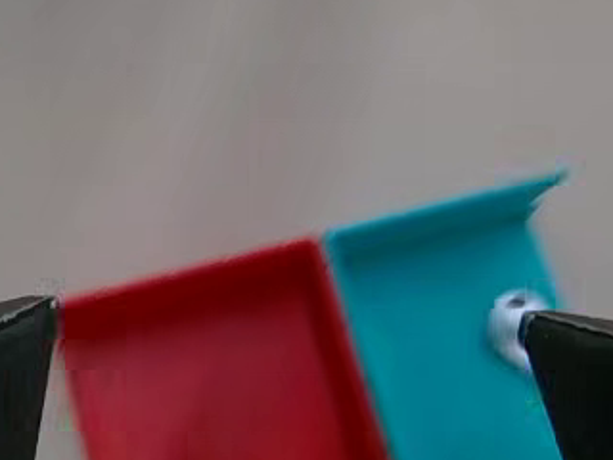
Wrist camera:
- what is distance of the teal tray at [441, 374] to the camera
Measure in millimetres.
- 202 millimetres
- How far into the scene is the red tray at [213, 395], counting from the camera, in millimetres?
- 193 millimetres
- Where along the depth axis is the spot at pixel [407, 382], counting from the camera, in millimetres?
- 201 millimetres
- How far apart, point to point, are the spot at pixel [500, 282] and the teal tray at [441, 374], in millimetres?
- 31 millimetres
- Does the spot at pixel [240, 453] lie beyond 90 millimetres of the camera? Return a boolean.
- true
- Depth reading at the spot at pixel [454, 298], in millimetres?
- 209 millimetres
